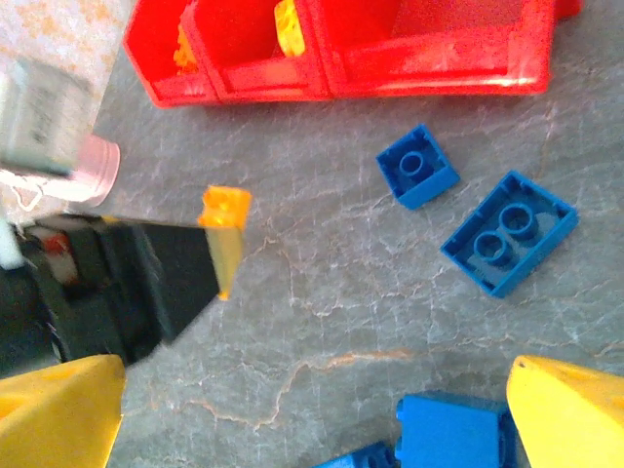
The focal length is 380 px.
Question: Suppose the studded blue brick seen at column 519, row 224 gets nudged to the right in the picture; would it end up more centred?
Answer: no

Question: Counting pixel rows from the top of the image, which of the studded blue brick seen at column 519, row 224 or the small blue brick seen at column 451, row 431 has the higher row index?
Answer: the small blue brick

